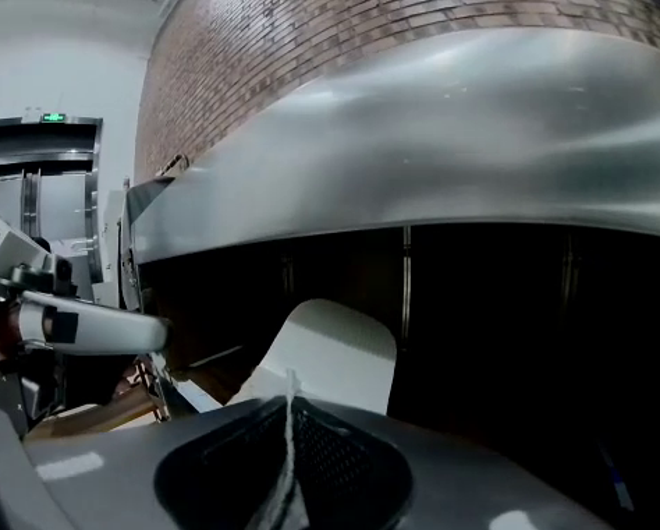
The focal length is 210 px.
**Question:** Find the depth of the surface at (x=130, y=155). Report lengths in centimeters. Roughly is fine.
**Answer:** 208cm.

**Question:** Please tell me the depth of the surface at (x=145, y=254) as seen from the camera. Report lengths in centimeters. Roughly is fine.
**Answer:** 25cm.

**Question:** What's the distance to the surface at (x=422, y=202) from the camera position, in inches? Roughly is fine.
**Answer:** 3in.

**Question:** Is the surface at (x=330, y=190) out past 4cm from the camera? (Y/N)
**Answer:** Y.

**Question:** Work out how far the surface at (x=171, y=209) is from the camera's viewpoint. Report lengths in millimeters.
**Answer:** 177mm.

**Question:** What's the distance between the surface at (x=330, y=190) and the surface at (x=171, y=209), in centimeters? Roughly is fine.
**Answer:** 18cm.

